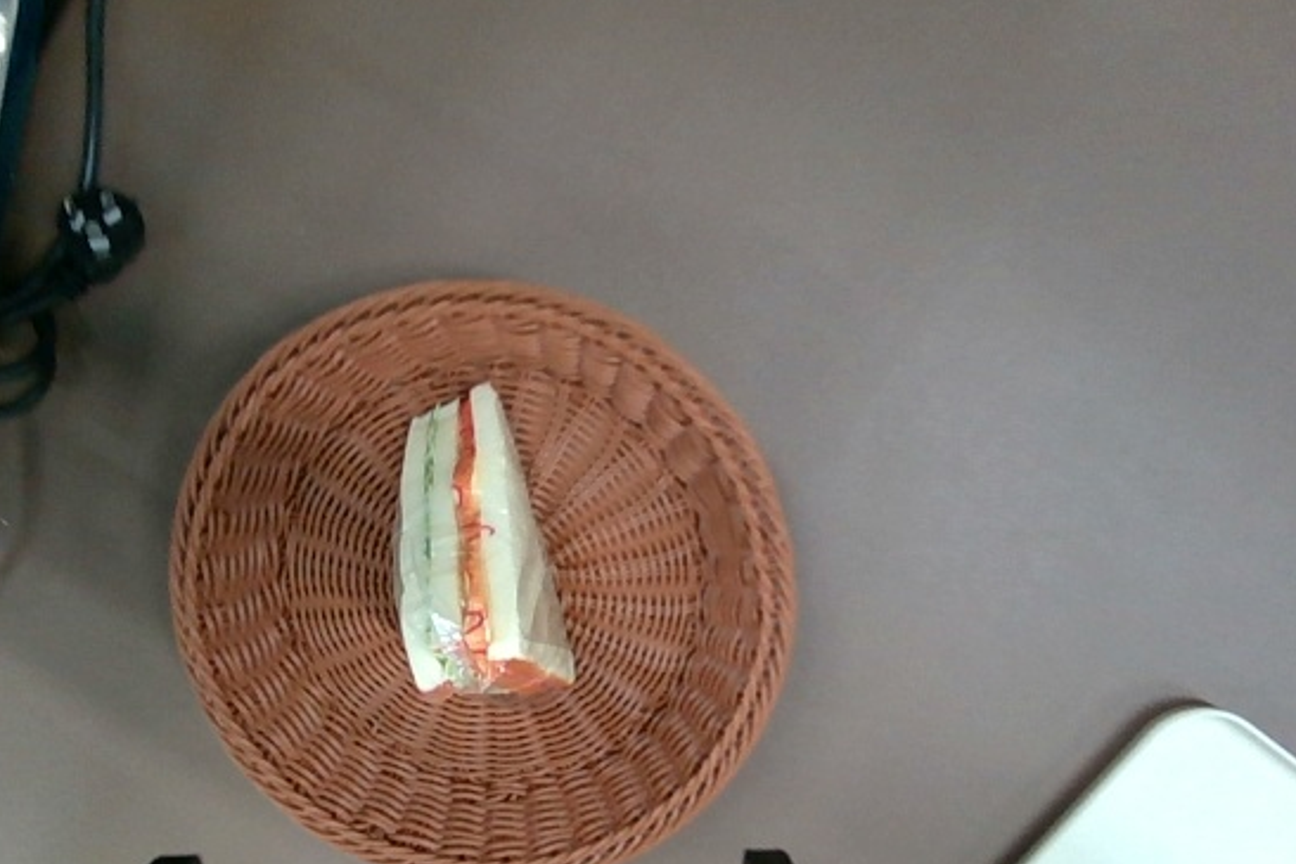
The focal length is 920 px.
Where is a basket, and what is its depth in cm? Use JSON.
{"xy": [460, 789], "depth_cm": 49.0}
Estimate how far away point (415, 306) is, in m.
0.40
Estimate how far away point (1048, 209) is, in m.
0.43
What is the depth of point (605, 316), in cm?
39.8
